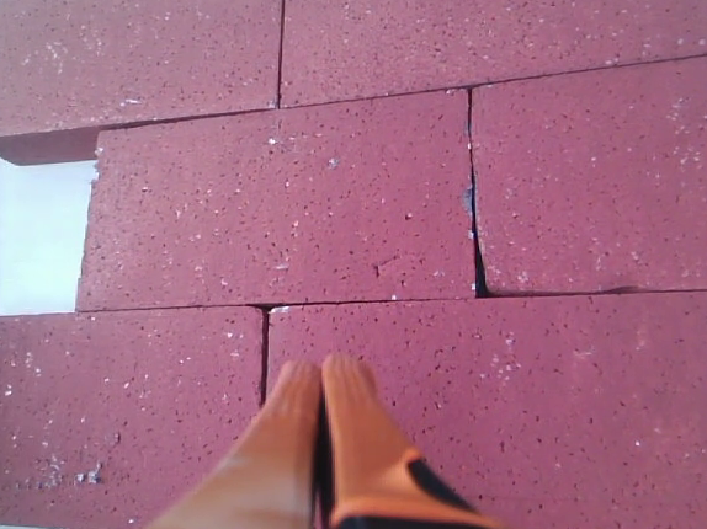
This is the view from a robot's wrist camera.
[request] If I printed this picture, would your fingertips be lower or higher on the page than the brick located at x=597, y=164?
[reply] The fingertips are lower in the picture.
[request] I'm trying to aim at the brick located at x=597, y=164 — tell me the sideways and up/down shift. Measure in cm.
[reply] Roughly 13.8 centimeters right and 0.2 centimeters up.
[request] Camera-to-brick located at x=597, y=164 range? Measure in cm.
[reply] 30.6 centimeters, roughly.
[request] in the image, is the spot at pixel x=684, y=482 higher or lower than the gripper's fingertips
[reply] In the image, the spot at pixel x=684, y=482 appears lower than the gripper's fingertips.
